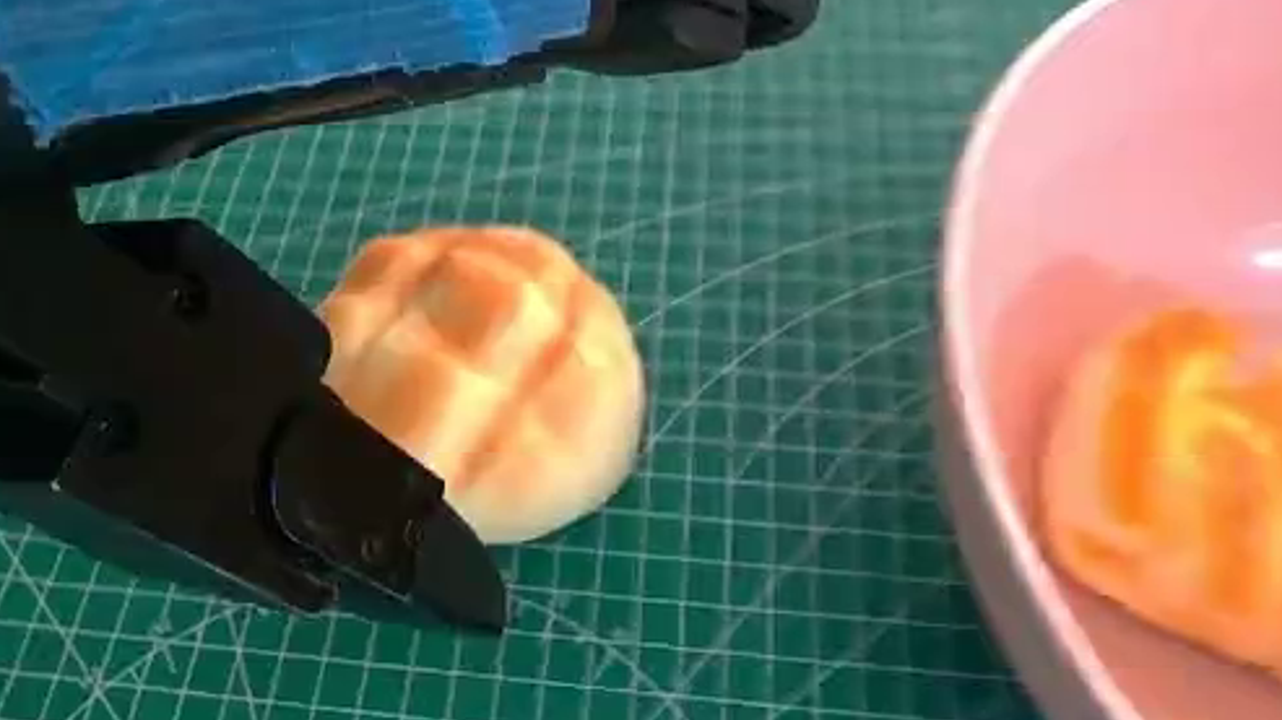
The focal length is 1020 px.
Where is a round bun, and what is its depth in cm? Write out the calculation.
Location: (490, 378)
Edges: (371, 240), (618, 486)
Size in the image = sqrt((618 - 371)**2 + (486 - 240)**2) = 349 px
True size ~ 7.6 cm
Depth = focal length * true size / size in the image = 1020 * 7.6 / 349 = 22.2 cm
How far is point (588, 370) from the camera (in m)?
0.21
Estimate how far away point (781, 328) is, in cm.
27.0
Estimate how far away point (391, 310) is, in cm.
21.4
